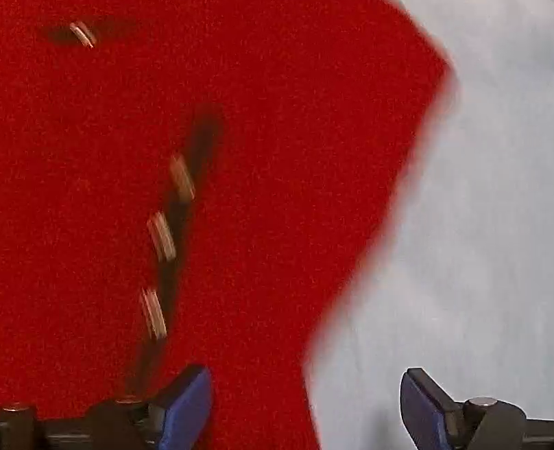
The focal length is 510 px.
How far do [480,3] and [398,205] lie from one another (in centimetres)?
28.2

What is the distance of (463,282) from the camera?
240 mm

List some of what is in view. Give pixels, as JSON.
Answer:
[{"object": "dark buttoned placket", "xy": [168, 241]}]

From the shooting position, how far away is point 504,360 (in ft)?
0.71

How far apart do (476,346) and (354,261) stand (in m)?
0.07

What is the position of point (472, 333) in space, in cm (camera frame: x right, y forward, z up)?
(9.1, 22.4, -5.0)

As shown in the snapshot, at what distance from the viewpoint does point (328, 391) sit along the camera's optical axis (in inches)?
8.06

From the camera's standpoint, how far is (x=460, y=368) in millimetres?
213

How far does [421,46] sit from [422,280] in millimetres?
197

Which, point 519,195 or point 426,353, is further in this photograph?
point 519,195

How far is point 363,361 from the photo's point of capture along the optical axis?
0.705 ft

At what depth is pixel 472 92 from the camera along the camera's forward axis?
331 millimetres

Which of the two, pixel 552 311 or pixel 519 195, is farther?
pixel 519 195

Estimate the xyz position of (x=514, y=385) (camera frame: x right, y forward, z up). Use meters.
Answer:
(0.107, 0.207, -0.071)

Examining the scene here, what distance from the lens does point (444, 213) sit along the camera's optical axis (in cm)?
26.6

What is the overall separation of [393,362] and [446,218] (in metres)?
0.09

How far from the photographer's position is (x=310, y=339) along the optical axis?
0.21 metres
